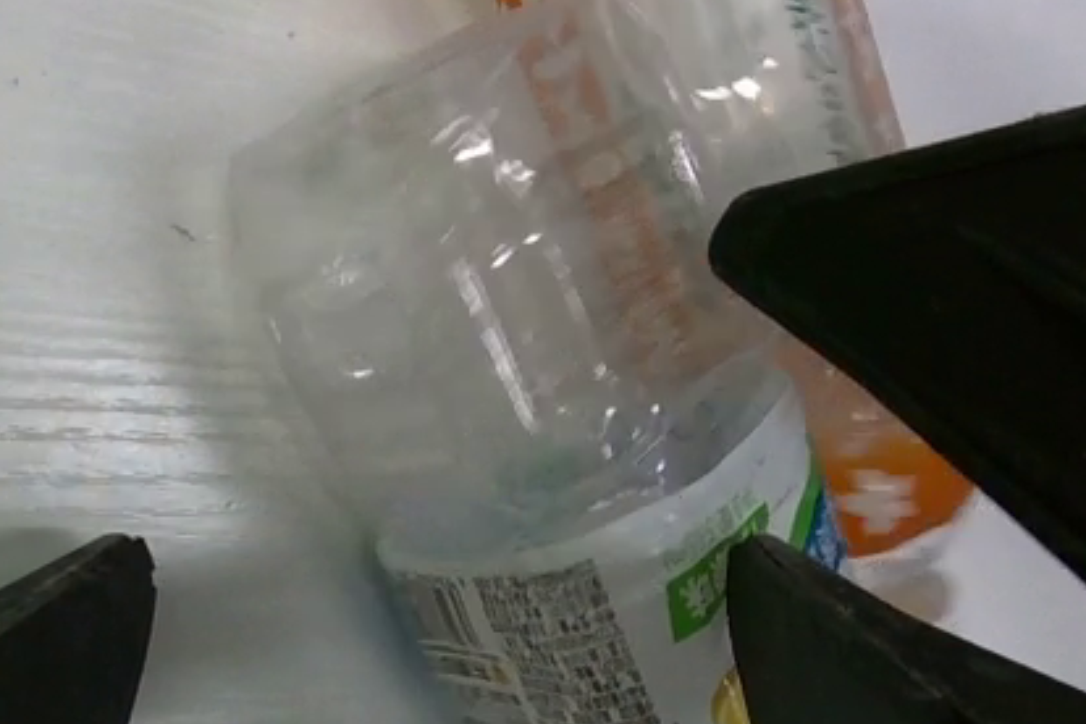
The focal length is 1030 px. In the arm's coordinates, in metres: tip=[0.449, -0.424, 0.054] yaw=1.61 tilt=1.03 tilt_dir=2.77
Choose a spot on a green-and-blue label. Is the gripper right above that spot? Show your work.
Green-and-blue label: at (573, 591)
Going straight down, the gripper lands at: (427, 558)
Error right in the picture ≈ 0.011 m
Error up in the picture ≈ -0.003 m
Picture right, in the arm's axes = (cos(yaw), sin(yaw)) = (cos(1.61), sin(1.61)) = (-0.039, 0.999)
Picture up, in the arm's axes = (-sin(yaw), cos(yaw)) = (-0.999, -0.039)
Move = error right * picture right + error up * picture up = 0.011 * (-0.039, 0.999) + (-0.003) * (-0.999, -0.039) = (0.003, 0.011) m
Goal = tip + move = (0.449, -0.424) + (0.003, 0.011) = (0.452, -0.413) m
Distance to move = sqrt(0.003^2 + 0.011^2) = 0.011 m
Lined up (within 0.02 m)? 0.011 < 0.02, so yes
